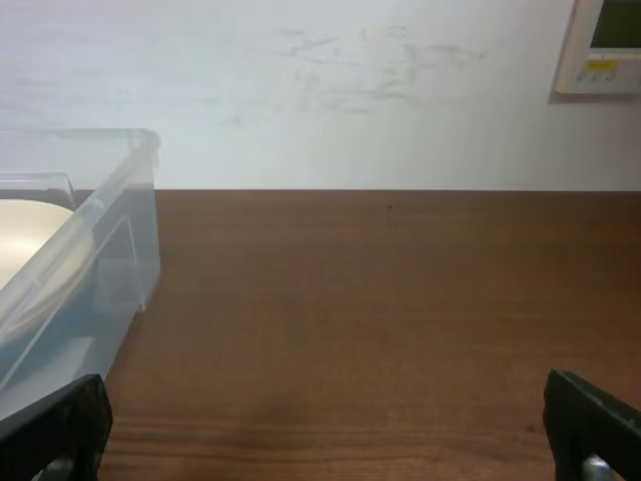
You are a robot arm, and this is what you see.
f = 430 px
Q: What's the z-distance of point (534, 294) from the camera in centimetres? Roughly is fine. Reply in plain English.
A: 42 centimeters from the camera.
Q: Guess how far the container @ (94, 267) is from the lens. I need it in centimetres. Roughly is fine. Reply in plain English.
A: The depth is 28 centimeters.
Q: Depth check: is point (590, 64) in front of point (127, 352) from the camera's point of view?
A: no
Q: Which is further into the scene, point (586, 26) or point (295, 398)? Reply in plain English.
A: Point (586, 26) is the more distant one.
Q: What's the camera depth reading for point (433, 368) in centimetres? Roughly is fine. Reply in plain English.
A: 33 centimeters.
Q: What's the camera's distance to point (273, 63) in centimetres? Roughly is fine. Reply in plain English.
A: 55 centimeters from the camera.
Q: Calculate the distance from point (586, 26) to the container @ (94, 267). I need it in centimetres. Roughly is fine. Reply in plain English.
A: It comes to 62 centimeters.
